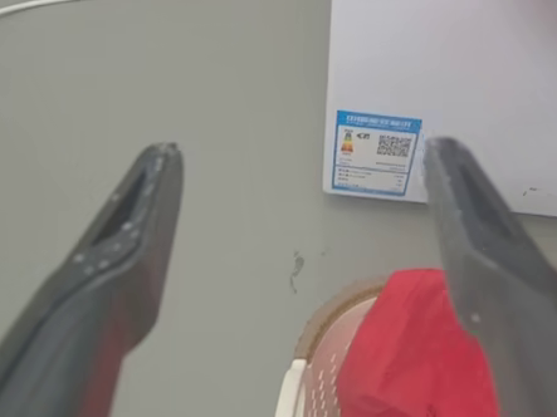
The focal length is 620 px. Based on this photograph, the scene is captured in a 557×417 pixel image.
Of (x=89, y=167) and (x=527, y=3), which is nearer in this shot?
(x=527, y=3)

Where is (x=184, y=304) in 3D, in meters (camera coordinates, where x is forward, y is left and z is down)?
(0.589, 0.085, 0.086)

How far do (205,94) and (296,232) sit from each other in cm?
23.0

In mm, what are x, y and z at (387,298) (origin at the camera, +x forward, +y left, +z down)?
(402, -70, 56)

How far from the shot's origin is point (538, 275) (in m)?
0.071

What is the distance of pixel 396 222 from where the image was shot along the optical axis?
0.623 m

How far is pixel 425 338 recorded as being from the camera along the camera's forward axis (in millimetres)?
416

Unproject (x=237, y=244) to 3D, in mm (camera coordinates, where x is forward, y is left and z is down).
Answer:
(623, 40, 34)

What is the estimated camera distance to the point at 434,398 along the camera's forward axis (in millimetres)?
427

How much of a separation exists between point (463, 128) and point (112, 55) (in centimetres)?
49.9

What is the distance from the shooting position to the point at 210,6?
2.815 feet

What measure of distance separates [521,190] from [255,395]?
29.2cm

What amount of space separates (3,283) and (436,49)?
457mm

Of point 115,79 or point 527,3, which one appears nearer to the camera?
point 527,3

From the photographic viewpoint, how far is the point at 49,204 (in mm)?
667

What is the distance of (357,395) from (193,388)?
0.169m

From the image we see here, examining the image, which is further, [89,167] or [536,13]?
[89,167]

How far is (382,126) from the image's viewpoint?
509mm

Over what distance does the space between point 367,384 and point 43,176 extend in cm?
43.9

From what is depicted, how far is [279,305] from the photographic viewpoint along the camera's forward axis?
1.910 feet

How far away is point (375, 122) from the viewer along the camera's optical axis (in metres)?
0.505
